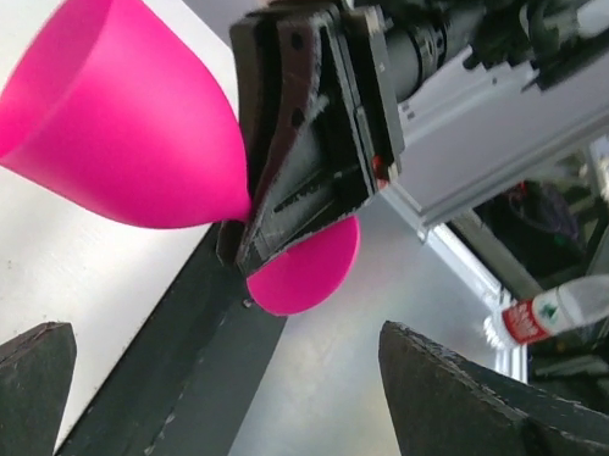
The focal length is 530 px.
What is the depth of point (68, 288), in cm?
45.4
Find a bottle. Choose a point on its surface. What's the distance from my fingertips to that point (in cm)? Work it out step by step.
Where the fingertips would meet: at (224, 333), depth ~ 14.9 cm
Bottle: at (582, 301), depth ~ 76.5 cm
Forward = object depth - fingertip depth = 76.5 - 14.9 = 61.6 cm
Right of the fingertips ~ 51.7 cm
Down from the fingertips ~ 3.2 cm
Straight-line distance = sqrt(forward**2 + right**2 + down**2) = sqrt(61.6**2 + 51.7**2 + 3.2**2) = 80.5 cm
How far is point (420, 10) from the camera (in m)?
0.273
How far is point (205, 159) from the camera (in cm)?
20.9
